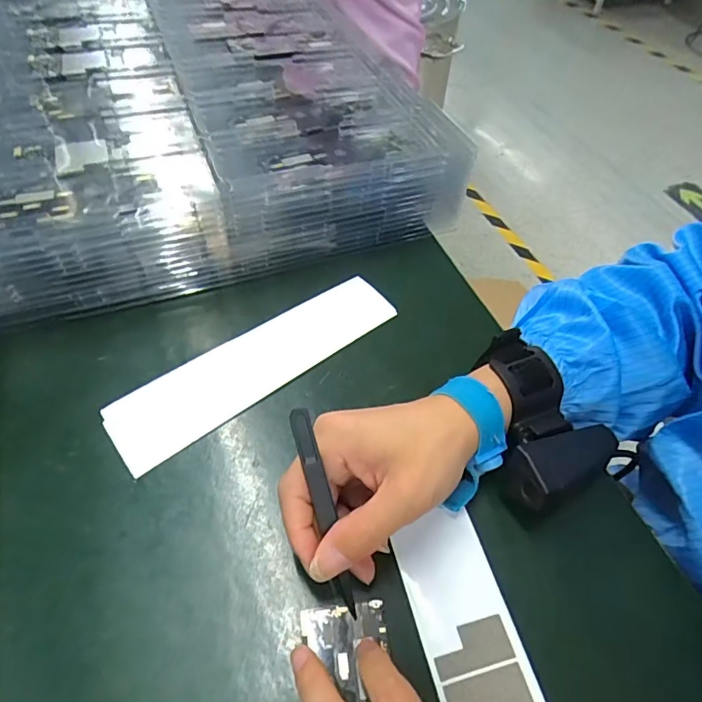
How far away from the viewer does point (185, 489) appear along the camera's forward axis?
0.955 ft

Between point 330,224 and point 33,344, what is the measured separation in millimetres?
238

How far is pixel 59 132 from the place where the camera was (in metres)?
0.40

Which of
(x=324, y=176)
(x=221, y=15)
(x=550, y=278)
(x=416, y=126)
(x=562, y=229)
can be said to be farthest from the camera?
(x=562, y=229)

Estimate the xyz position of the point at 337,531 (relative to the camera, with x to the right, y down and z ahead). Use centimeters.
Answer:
(-0.6, 8.6, 23.1)

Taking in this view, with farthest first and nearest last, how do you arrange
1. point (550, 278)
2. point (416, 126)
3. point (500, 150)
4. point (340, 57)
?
point (500, 150), point (550, 278), point (340, 57), point (416, 126)

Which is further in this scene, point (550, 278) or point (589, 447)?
point (550, 278)

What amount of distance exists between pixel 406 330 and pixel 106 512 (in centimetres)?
23.6

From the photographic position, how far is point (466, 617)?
0.25m

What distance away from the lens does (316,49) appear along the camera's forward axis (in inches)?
20.36

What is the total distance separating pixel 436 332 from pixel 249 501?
7.45 inches

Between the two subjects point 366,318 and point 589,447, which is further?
point 366,318

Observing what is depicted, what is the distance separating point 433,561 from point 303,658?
0.08m

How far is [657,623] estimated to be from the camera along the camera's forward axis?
260 millimetres

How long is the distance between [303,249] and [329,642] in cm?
28.0

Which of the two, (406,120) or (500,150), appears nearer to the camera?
(406,120)

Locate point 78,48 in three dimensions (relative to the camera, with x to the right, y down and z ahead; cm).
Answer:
(-27.6, -30.7, 49.0)

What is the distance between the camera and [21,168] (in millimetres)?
372

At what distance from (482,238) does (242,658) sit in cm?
146.0

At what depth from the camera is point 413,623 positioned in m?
0.25

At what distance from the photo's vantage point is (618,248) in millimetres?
1570

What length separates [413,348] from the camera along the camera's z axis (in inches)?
14.48

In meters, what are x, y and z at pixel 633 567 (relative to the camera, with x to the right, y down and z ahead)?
(0.162, 0.124, 0.277)
